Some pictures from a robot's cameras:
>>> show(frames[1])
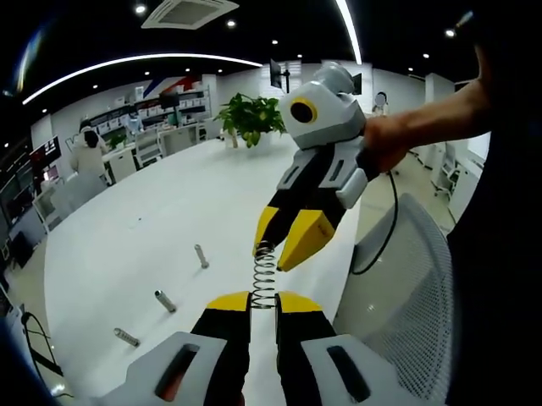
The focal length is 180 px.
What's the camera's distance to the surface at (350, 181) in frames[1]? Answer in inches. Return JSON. {"answer_in": 4.8}
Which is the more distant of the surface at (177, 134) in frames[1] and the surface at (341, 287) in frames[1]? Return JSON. {"answer": "surface at (177, 134) in frames[1]"}
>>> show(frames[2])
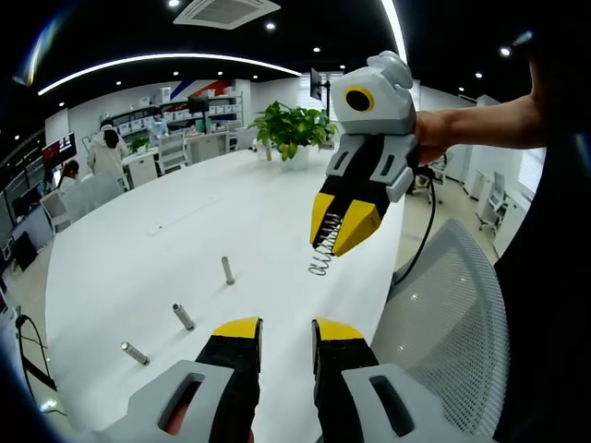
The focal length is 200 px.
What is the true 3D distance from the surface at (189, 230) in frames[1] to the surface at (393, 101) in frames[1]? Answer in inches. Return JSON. {"answer_in": 227.6}
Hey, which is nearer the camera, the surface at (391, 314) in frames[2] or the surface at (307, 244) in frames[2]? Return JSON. {"answer": "surface at (391, 314) in frames[2]"}
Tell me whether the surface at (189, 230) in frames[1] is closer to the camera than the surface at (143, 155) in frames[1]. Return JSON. {"answer": true}
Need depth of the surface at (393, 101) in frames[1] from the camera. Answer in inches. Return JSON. {"answer_in": 134.3}
